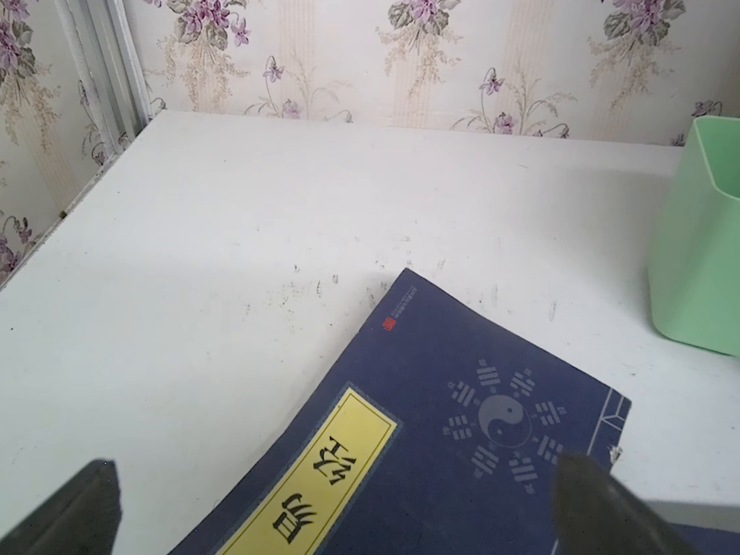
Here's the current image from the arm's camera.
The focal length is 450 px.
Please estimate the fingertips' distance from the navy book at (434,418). ~13.8 centimetres
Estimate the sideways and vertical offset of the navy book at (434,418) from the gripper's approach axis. right by 4.8 centimetres, then down by 8.9 centimetres
